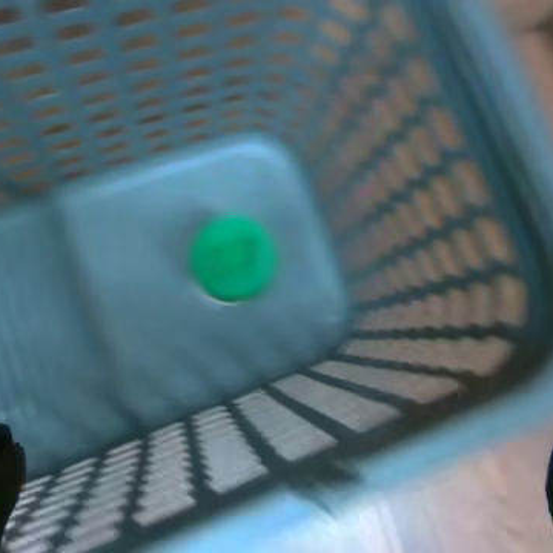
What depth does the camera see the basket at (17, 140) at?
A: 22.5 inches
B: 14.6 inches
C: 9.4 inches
B: 14.6 inches
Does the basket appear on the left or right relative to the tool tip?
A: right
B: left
B: left
